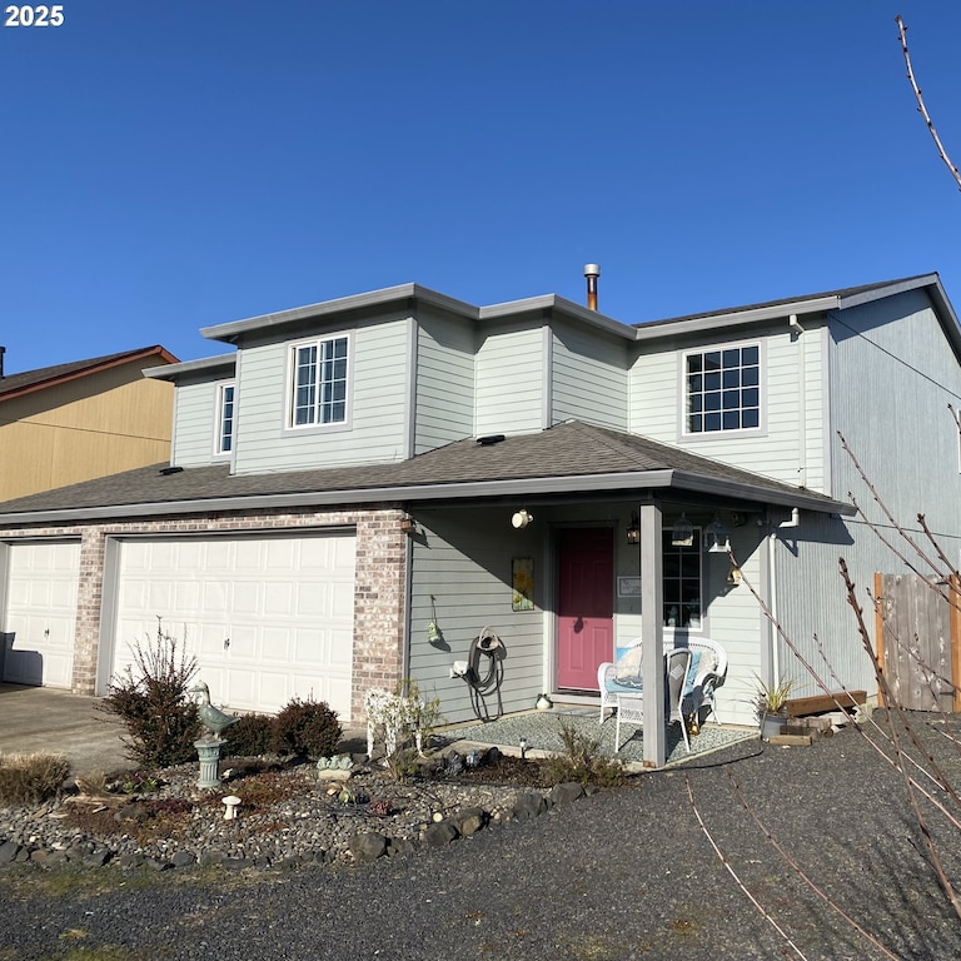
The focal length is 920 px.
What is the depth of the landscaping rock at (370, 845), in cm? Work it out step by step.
Edge pixels: (348, 847), (387, 847)
Physical size: about 24.5 cm
Size in pixels = 387 - 348 = 39 px
Distance from the camera = focal length * physical size / size in pixels = 920 * 24.5 / 39 = 577.9 cm
